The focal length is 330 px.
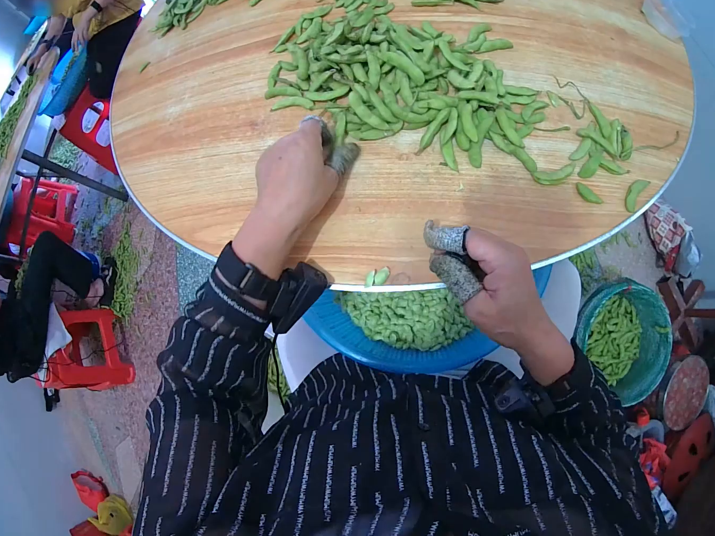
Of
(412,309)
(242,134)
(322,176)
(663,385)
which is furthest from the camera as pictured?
(663,385)

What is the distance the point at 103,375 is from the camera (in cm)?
116.8

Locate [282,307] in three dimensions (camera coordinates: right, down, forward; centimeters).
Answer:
(-6.7, 3.5, 28.4)

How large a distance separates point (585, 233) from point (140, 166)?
0.581 meters

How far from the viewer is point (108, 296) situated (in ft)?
4.073

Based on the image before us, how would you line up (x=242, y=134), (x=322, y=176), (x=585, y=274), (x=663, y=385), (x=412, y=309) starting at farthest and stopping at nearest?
(x=585, y=274), (x=663, y=385), (x=412, y=309), (x=242, y=134), (x=322, y=176)

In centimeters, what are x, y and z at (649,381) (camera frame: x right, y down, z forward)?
(73.9, 30.1, 54.5)

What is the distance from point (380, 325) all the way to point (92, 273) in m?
1.617

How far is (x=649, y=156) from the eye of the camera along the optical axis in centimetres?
25.3

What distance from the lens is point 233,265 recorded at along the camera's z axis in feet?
0.872

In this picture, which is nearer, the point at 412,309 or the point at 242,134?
the point at 242,134

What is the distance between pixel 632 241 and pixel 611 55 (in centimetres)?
92.3

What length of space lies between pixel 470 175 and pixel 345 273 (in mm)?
156

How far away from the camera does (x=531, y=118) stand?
283 mm

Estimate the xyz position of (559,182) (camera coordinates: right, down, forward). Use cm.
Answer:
(20.4, -8.8, 27.7)

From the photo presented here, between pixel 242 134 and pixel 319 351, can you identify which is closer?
pixel 242 134

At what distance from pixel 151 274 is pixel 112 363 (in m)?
0.490

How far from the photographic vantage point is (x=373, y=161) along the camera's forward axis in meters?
0.316

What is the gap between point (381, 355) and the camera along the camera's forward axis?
1.473 ft

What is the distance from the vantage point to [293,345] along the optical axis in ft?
1.765

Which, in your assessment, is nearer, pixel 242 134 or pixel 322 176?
pixel 322 176

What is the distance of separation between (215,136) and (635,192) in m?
0.505

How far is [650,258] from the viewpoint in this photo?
0.861 metres
